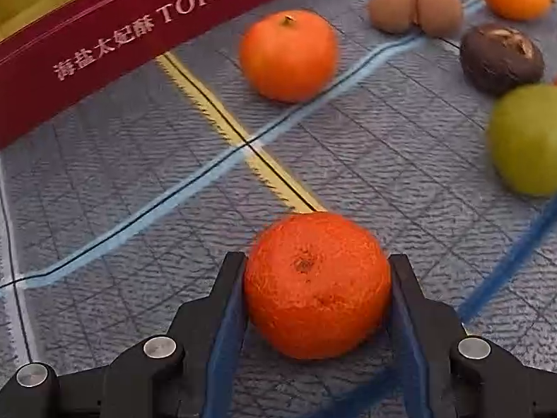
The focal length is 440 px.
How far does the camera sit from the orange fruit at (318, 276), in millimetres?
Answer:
99 mm or so.
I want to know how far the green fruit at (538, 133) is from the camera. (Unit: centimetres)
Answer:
It's 12 cm away.
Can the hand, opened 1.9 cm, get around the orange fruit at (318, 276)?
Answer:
no
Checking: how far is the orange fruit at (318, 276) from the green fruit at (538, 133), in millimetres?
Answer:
Estimated: 81 mm.
